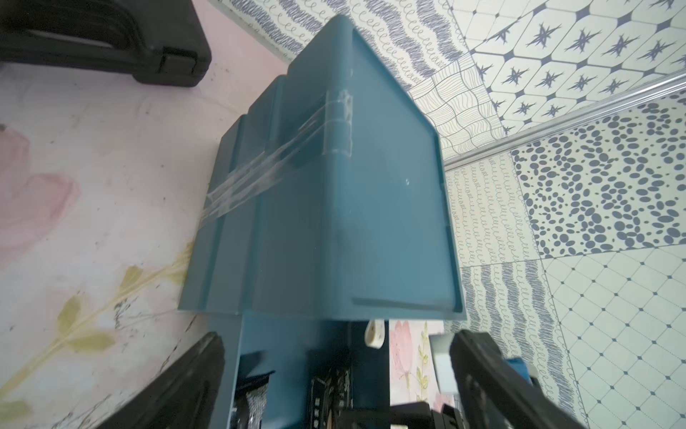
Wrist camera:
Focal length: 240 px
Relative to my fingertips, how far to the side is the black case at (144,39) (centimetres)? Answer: 18.7 centimeters to the left.
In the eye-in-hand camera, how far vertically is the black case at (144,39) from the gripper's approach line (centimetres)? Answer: 12.0 centimeters up.
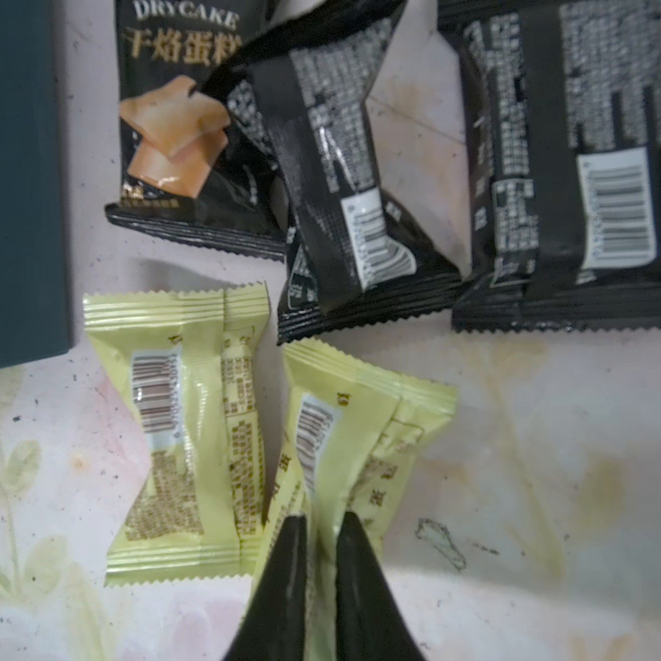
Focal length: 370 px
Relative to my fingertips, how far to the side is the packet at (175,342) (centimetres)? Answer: 4.1 centimeters to the left.
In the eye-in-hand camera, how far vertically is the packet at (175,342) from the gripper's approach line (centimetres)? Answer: 3.5 centimeters up.
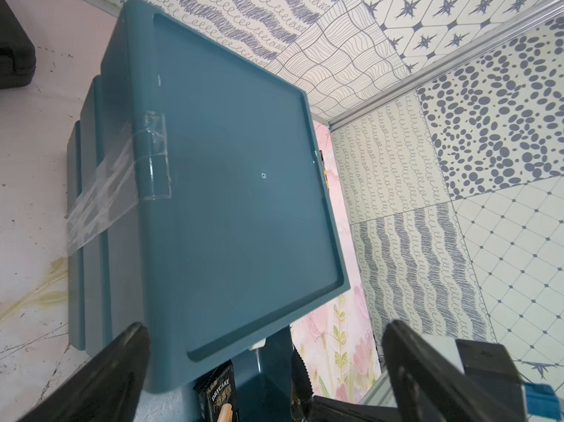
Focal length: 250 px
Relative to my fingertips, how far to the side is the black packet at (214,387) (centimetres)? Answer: 5.3 centimeters to the left.
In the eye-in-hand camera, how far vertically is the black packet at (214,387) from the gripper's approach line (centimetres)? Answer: 18.5 centimeters down.
